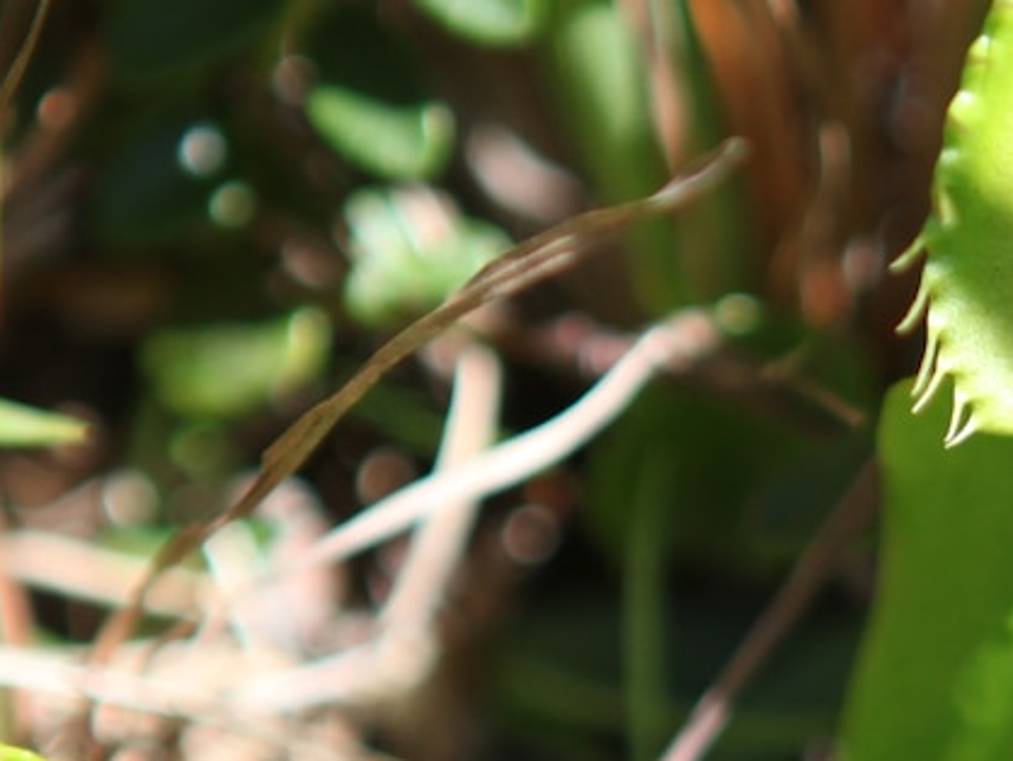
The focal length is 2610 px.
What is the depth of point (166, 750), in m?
0.170
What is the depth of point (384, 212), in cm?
16.7
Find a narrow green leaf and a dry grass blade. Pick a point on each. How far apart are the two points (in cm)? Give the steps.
Narrow green leaf: pixel (987, 723), depth ≈ 14.6 cm
Dry grass blade: pixel (410, 345), depth ≈ 12.8 cm
Difference in the image plane ≈ 3.5 cm
Depth difference = 14.6 − 12.8 = 1.8 cm
Distance = √(difference in the image plane² + depth difference²) = √(3.5² + 1.8²) = 3.9 cm
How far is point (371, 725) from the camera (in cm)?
18.1
